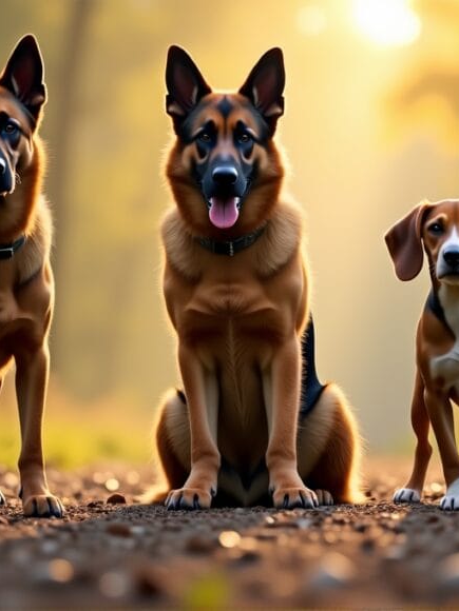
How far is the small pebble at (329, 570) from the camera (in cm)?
315.6
